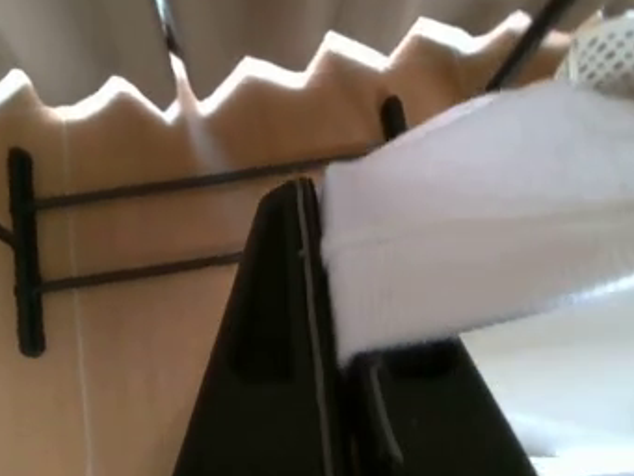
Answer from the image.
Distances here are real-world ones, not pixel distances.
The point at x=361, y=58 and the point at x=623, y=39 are 46.5 cm apart.
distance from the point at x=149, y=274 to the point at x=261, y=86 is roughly 44.5 cm
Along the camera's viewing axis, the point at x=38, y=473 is 100.2 cm out.
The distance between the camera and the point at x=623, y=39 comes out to 104.3 cm.
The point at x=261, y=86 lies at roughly 122.9 cm from the camera.
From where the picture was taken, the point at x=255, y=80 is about 123.0 cm away.
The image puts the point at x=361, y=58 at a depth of 122.9 cm.
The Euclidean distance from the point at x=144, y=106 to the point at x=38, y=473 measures 70.7 cm.
